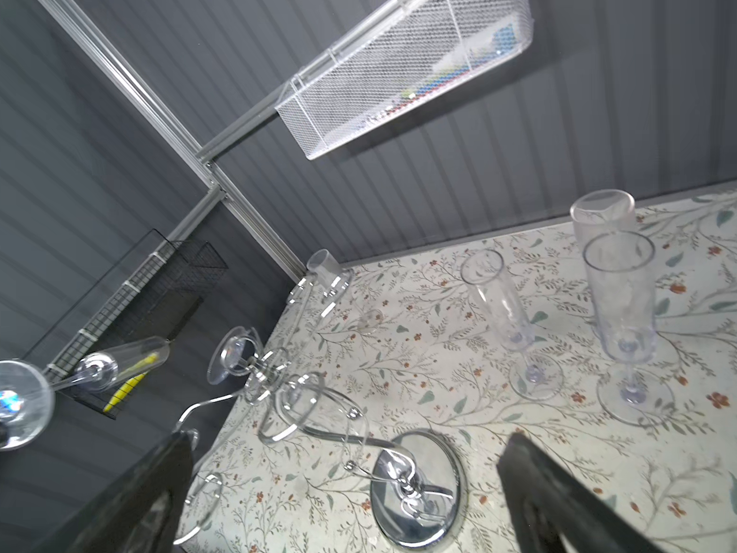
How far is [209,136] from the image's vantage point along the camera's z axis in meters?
0.822

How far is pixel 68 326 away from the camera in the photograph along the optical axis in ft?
2.012

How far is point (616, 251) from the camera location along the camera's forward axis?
0.294m

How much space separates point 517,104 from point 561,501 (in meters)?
0.616

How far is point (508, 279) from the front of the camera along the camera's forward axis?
349 mm

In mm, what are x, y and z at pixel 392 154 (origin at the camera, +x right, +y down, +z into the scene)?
(49, -252, 696)

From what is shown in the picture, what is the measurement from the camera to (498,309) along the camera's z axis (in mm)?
368

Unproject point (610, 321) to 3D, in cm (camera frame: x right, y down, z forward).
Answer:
(23.0, 4.0, 32.2)

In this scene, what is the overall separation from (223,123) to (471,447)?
844mm

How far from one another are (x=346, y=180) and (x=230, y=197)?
1.295 feet

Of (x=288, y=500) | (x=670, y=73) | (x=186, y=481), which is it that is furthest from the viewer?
(x=288, y=500)

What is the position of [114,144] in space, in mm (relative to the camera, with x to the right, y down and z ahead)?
(-616, -300, 719)

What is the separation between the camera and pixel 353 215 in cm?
87.1

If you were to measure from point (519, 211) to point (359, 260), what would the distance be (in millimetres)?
454

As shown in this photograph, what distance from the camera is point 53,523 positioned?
0.575 metres

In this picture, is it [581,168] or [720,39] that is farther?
[581,168]

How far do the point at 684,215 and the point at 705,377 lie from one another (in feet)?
0.854

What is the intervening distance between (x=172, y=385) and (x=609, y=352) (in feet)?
2.865

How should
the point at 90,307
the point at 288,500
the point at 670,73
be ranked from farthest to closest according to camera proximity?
1. the point at 90,307
2. the point at 288,500
3. the point at 670,73

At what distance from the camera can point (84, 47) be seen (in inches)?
26.89

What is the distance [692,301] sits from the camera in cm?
45.6

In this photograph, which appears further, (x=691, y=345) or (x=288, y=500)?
(x=288, y=500)

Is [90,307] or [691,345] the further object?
[90,307]
